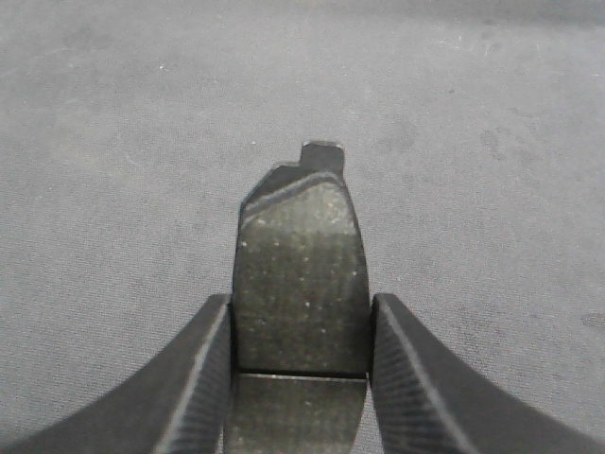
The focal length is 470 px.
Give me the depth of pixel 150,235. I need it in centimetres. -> The depth is 47.9 cm.
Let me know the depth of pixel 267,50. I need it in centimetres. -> 62.4 cm from the camera.
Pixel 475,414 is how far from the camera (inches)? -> Depth: 2.7 in.
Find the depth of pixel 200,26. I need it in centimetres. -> About 65.2 cm.
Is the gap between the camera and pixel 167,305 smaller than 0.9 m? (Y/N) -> Y
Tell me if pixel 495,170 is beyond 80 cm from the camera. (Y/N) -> N
